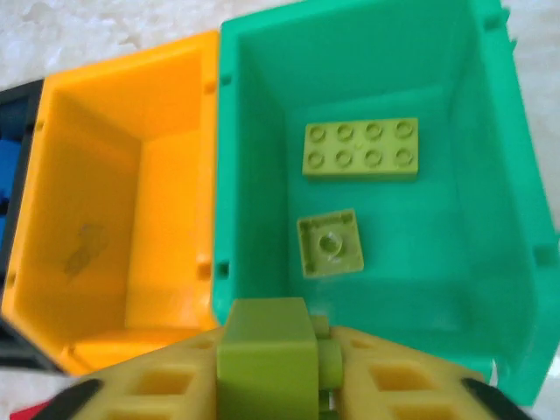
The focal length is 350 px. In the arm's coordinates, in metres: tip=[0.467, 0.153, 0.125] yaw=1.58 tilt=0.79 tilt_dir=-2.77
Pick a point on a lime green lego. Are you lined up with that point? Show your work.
Lime green lego: at (267, 359)
Where the gripper would land if lowered straight down: (282, 343)
Error right in the picture ≈ 0.007 m (measured in the arm's xy plane; from this camera angle, the point appears left of the landing spot)
Error up in the picture ≈ 0.000 m
Picture right, in the arm's axes = (cos(yaw), sin(yaw)) = (cos(1.58), sin(1.58)) = (-0.009, 1.000)
Picture up, in the arm's axes = (-sin(yaw), cos(yaw)) = (-1.000, -0.009)
Move = error right * picture right + error up * picture up = 0.007 * (-0.009, 1.000) + 0.000 * (-1.000, -0.009) = (0.000, 0.007) m
Target = tip + move = (0.467, 0.153) + (0.000, 0.007) = (0.467, 0.160) m
Distance to move = sqrt(0.000^2 + 0.007^2) = 0.007 m
Lined up (within 0.02 m)? 0.007 < 0.02, so yes
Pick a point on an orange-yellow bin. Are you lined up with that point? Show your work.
Orange-yellow bin: at (175, 201)
Where the gripper would land if lowered straight down: (282, 343)
Error right in the picture ≈ -0.117 m
Error up in the picture ≈ 0.086 m
Picture right, in the arm's axes = (cos(yaw), sin(yaw)) = (cos(1.58), sin(1.58)) = (-0.009, 1.000)
Picture up, in the arm's axes = (-sin(yaw), cos(yaw)) = (-1.000, -0.009)
Move = error right * picture right + error up * picture up = -0.117 * (-0.009, 1.000) + 0.086 * (-1.000, -0.009) = (-0.085, -0.118) m
Target = tip + move = (0.467, 0.153) + (-0.085, -0.118) = (0.382, 0.035) m
Distance to move = sqrt((-0.085)^2 + (-0.118)^2) = 0.145 m
Lined up (within 0.02 m)? 0.145 >= 0.02, so no
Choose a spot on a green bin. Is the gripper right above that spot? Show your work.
Green bin: at (490, 219)
Where the gripper would land if lowered straight down: (282, 343)
Error right in the picture ≈ 0.069 m
Error up in the picture ≈ 0.044 m
Picture right, in the arm's axes = (cos(yaw), sin(yaw)) = (cos(1.58), sin(1.58)) = (-0.009, 1.000)
Picture up, in the arm's axes = (-sin(yaw), cos(yaw)) = (-1.000, -0.009)
Move = error right * picture right + error up * picture up = 0.069 * (-0.009, 1.000) + 0.044 * (-1.000, -0.009) = (-0.045, 0.069) m
Target = tip + move = (0.467, 0.153) + (-0.045, 0.069) = (0.422, 0.222) m
Distance to move = sqrt((-0.045)^2 + 0.069^2) = 0.082 m
Lined up (within 0.02 m)? 0.082 >= 0.02, so no
